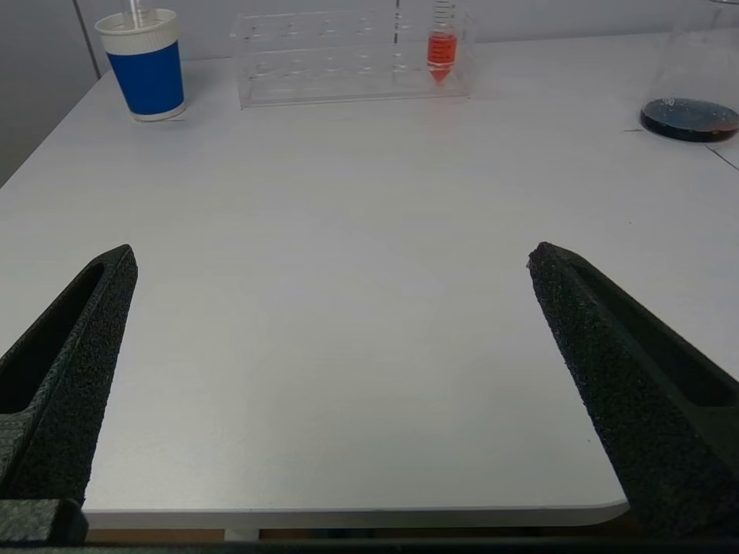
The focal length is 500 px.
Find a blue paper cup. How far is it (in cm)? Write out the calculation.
Position in the image: (139, 44)
Opposite edges: (113, 70), (180, 61)
Size in pixels = √((180 - 113)² + (70 - 61)²) = 68 px
Physical size ≈ 6.5 cm
Depth = focal length × physical size / size in pixels = 500 × 6.5 / 68 = 47.8 cm
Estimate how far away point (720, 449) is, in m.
0.065
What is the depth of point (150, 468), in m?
0.225
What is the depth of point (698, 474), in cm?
6.8
